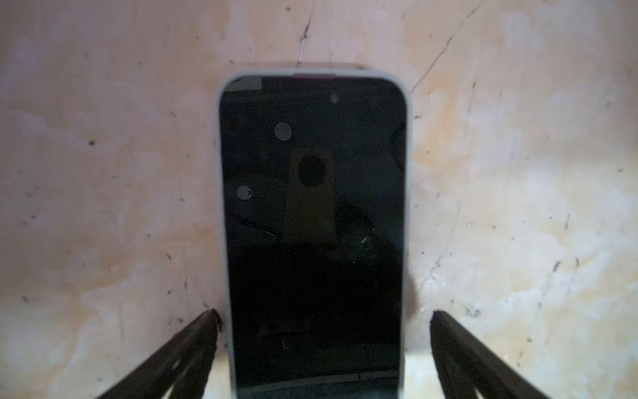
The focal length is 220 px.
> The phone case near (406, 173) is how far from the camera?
About 9.5 cm
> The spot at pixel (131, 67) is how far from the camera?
About 8.8 cm
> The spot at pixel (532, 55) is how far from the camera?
About 9.8 cm
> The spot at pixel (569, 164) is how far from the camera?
About 10.4 cm
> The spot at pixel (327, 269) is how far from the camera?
About 9.4 cm
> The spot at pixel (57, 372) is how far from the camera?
About 9.8 cm
